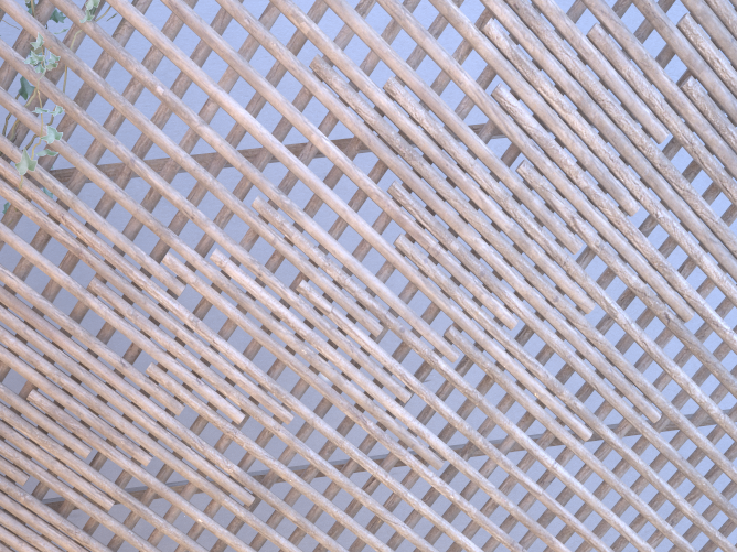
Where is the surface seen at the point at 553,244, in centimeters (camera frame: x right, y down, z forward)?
(47, -7, 256)

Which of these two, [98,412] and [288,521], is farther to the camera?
[288,521]

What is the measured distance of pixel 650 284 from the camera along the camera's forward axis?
2.61 m

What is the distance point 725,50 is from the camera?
263 centimetres

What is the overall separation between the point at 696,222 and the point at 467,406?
0.72 metres

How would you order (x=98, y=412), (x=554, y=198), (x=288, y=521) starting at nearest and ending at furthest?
(x=98, y=412)
(x=554, y=198)
(x=288, y=521)

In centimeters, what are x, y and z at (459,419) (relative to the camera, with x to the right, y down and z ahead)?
(25, 36, 253)

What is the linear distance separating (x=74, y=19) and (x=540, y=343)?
2030mm

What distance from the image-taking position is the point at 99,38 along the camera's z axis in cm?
243

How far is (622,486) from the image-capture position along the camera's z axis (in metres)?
2.59

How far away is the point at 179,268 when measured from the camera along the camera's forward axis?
2.44m

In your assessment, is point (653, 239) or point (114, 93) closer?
point (114, 93)

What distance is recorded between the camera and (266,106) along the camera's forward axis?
12.3 ft

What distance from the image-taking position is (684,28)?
2.61 metres

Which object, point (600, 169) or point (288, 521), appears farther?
point (288, 521)

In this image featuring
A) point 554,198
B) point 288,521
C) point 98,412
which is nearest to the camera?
point 98,412

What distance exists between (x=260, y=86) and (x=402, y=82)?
0.35 meters

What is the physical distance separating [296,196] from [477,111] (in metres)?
0.70

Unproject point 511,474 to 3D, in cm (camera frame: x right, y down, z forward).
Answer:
(40, 51, 255)

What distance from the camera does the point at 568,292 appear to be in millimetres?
2573

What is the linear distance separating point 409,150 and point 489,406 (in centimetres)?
64

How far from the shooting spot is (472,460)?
148 inches

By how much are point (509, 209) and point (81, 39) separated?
1065 millimetres
